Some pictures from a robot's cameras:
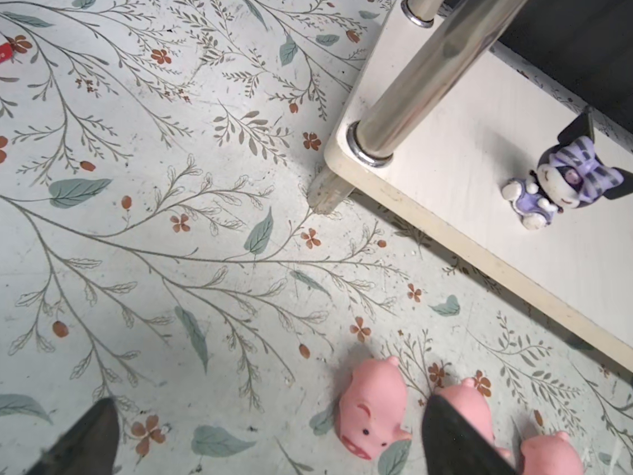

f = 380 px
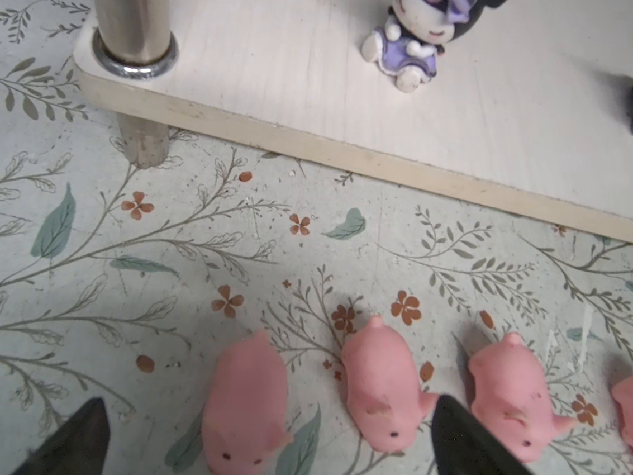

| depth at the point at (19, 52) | 0.180 m |
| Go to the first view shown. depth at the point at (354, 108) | 0.229 m |
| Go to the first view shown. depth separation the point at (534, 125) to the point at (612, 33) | 0.193 m |
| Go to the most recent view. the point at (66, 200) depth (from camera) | 0.164 m |
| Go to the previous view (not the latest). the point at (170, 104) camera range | 0.247 m |
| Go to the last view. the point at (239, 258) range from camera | 0.185 m |
